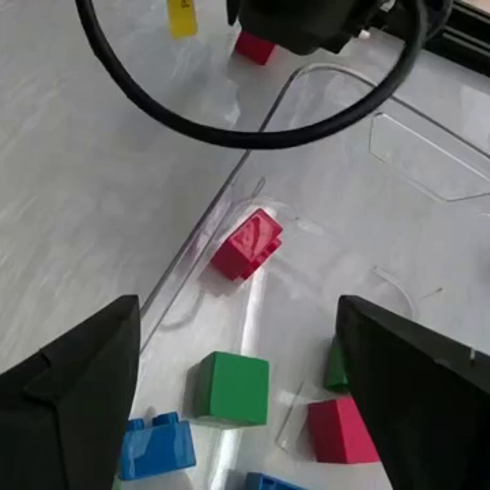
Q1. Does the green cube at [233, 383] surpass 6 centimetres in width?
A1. no

